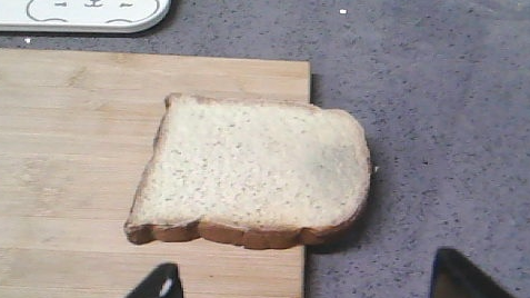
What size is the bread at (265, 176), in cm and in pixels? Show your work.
True size ≈ 13.6 cm
Edges: (145, 167), (368, 184)
Size in pixels = √((368 - 145)² + (184 - 167)²) = 224 px
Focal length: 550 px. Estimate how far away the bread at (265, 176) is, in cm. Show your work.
Distance = focal length · true size / size in pixels = 550 · 13.6 / 224 = 33.4 cm
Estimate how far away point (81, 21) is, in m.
0.474
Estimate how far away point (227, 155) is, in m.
0.342
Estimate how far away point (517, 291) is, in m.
0.322
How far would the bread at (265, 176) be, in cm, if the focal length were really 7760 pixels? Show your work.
Distance = focal length · true size / size in pixels = 7760 · 13.6 / 224 = 471.1 cm
